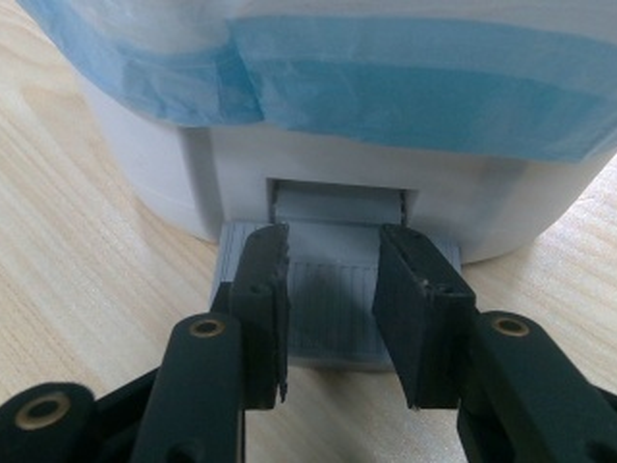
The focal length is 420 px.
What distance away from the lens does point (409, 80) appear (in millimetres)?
67

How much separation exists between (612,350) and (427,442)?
0.208ft

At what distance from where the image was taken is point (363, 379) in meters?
0.108

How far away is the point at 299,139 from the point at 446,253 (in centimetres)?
4.8

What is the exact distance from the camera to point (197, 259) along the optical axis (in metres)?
0.135

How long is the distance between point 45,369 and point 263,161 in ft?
0.268

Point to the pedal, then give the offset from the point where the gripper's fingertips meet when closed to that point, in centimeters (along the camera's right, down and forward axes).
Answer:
[330,290], offset (0.0, 0.8, -1.2)

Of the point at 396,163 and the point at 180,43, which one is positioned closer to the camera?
the point at 180,43

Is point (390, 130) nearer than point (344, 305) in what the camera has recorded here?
Yes

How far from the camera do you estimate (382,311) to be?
0.301ft

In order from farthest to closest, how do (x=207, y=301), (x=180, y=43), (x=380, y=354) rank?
1. (x=207, y=301)
2. (x=380, y=354)
3. (x=180, y=43)

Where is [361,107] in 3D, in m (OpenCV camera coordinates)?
(0.009, -0.022, 0.074)

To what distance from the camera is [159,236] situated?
14.0 cm

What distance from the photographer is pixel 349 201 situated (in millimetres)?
108

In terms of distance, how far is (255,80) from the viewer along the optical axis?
0.238ft

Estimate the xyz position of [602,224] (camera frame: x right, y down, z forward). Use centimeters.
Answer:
(10.5, -0.2, 15.2)

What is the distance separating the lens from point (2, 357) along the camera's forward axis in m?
0.112

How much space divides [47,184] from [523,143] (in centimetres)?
15.6
